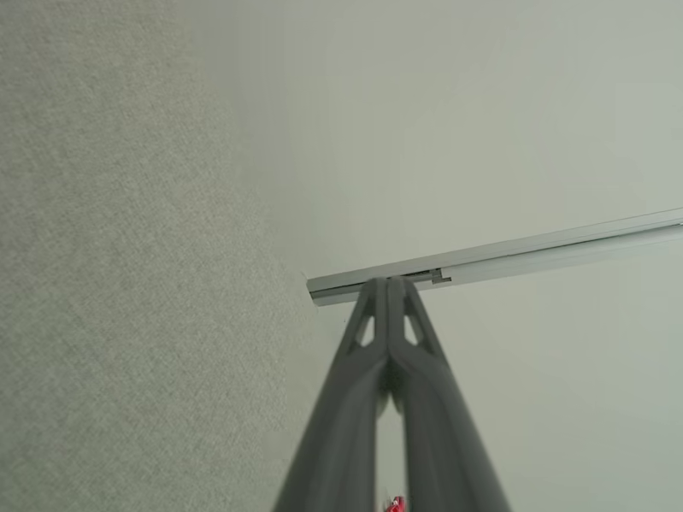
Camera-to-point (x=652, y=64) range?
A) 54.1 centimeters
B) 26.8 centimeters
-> A) 54.1 centimeters
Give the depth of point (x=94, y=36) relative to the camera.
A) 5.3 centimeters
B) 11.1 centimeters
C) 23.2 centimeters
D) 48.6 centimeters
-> C) 23.2 centimeters
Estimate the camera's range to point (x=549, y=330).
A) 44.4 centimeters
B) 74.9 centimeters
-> B) 74.9 centimeters
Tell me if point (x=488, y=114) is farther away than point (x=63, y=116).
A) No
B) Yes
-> B) Yes
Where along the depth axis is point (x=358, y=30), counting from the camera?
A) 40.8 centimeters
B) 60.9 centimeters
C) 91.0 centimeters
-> B) 60.9 centimeters
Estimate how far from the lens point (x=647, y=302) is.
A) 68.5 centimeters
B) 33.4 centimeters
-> A) 68.5 centimeters
